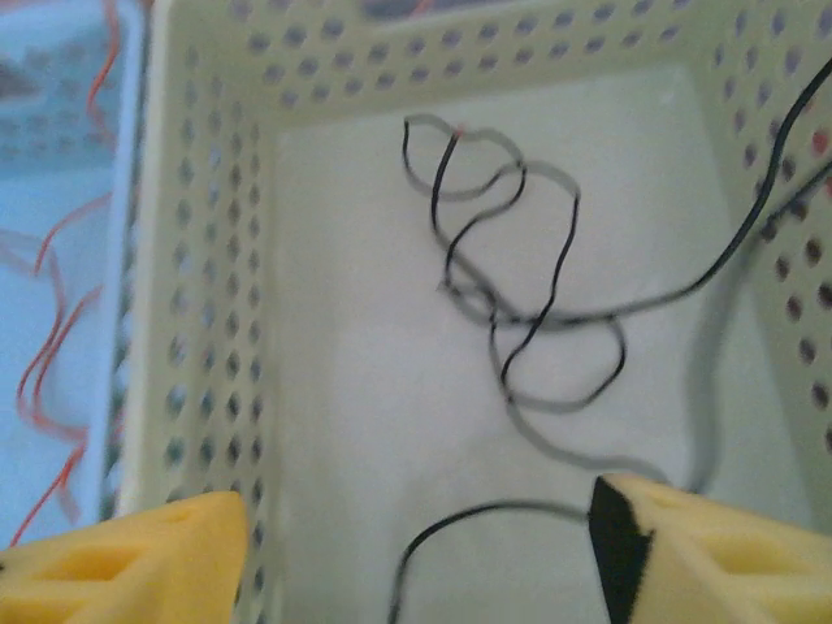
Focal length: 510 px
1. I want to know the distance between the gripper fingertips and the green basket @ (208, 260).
About 119mm.
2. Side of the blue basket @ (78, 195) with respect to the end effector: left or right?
Left.
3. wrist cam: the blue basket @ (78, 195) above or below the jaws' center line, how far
Up by 16mm.
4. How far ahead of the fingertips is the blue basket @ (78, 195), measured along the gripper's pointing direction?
About 178mm.
